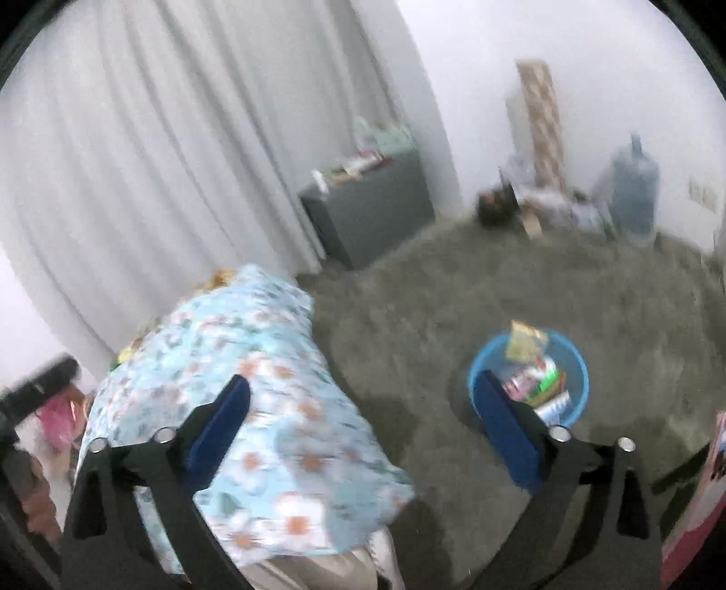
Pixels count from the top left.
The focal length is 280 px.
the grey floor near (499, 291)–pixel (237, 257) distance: 114.6 cm
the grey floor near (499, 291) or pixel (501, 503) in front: Pixel (501, 503)
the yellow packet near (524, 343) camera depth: 51.8 cm
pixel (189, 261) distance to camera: 107.8 cm
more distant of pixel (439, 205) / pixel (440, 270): Pixel (439, 205)
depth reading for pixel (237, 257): 123.9 cm
